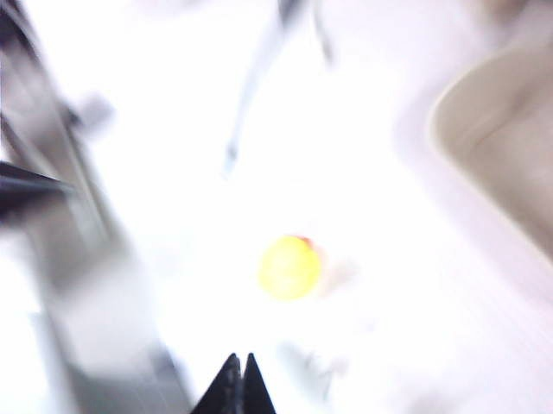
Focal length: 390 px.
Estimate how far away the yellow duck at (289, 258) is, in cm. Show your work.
Real size ≈ 5.0 cm
Edges: (289, 235), (289, 301)
Size in pixels = 301 - 235 = 66 px
Depth = focal length · real size / size in pixels = 390 · 5.0 / 66 = 29.5 cm
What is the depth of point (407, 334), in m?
0.268
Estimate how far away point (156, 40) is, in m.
0.460
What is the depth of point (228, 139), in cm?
37.4
